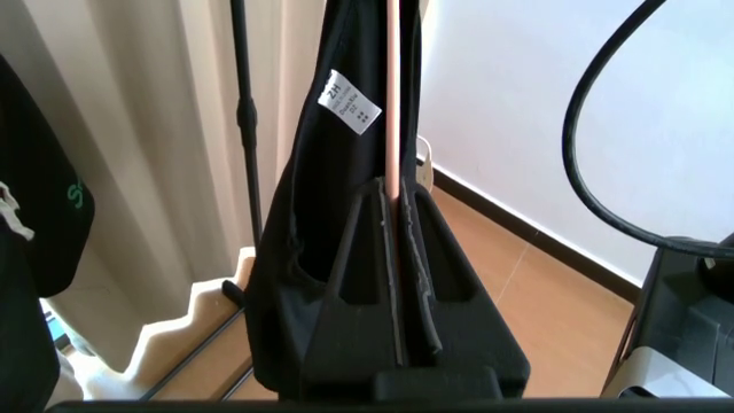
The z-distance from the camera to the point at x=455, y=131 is 1.53 m.
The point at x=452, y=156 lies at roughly 1.61 m from the camera.
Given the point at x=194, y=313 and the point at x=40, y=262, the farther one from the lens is the point at x=194, y=313.
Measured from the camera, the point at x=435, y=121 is 1.57 m away.
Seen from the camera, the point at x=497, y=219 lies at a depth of 1.62 m.
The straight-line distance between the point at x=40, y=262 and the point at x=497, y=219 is 1.51 m.
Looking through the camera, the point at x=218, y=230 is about 1.09 m away.
